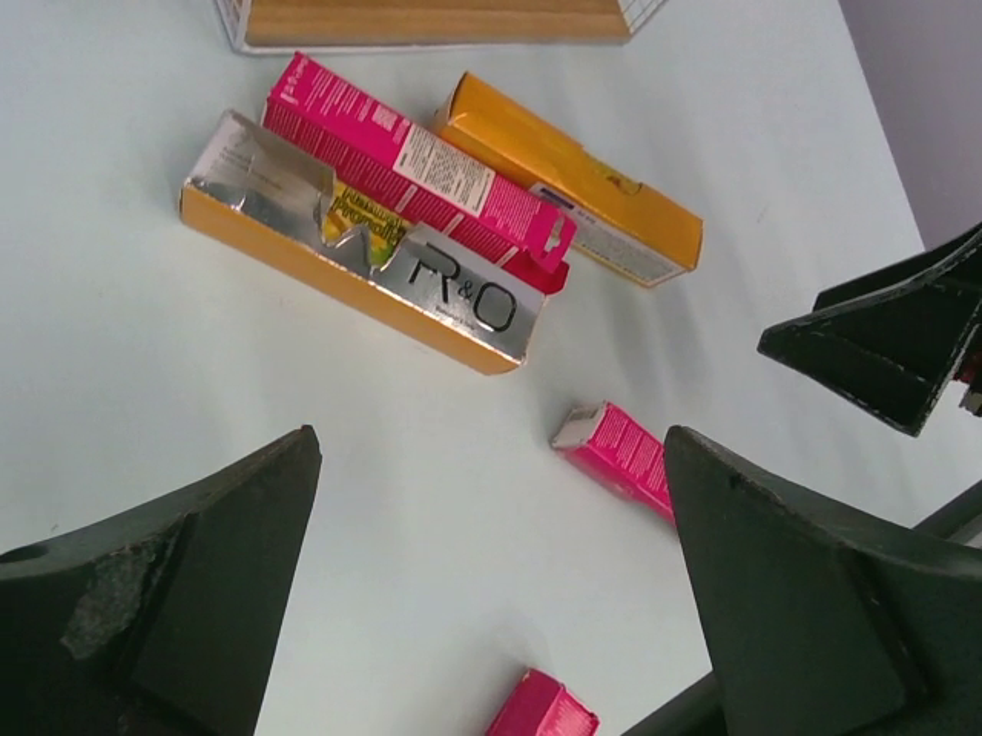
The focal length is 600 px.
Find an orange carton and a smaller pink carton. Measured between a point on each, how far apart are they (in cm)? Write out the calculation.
Orange carton: at (635, 230), depth ≈ 37.6 cm
Smaller pink carton: at (599, 437), depth ≈ 34.7 cm
Offset in the image plane ≈ 13.0 cm
Depth offset = 37.6 - 34.7 = 2.9 cm
Straight-line distance = sqrt(offset in the image plane^2 + depth offset^2) = sqrt(13.0^2 + 2.9^2) = 13.3 cm
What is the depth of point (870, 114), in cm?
63.6
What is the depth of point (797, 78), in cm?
58.0
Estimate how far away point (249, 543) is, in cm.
10.9
